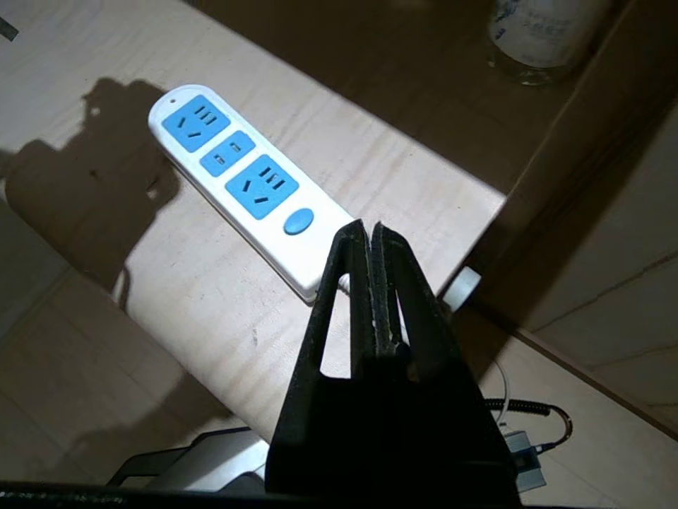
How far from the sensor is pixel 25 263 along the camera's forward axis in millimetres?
1174

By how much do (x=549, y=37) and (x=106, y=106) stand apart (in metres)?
0.305

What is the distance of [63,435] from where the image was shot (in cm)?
102.8

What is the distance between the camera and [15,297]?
1150 mm

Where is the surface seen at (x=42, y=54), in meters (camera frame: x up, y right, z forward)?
(0.162, -0.240, 0.364)

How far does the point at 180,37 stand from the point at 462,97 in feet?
0.729

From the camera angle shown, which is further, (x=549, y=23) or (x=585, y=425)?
(x=585, y=425)

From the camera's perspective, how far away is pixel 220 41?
0.353 m

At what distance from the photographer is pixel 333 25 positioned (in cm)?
34.9

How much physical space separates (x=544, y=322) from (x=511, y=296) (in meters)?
0.074

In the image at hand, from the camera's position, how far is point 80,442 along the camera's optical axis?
40.05 inches

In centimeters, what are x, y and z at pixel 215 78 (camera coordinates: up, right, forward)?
(13.1, -9.2, 34.0)

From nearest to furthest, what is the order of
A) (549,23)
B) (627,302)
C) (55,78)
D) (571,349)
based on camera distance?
(549,23) → (55,78) → (627,302) → (571,349)

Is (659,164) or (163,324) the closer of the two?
(163,324)

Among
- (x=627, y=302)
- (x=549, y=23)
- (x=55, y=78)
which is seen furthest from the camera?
(x=627, y=302)

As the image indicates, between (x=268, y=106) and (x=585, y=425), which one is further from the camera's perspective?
(x=585, y=425)

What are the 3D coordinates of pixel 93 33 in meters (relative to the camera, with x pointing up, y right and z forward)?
(0.179, -0.200, 0.367)

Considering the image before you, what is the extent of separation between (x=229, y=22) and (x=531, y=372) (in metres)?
0.873

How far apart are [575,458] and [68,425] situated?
42.80 inches

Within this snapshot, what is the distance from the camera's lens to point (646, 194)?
471 mm

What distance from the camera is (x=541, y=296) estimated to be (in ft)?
2.560

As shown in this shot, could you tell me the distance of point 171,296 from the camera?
27.9 centimetres

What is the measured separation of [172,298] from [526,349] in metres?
0.859
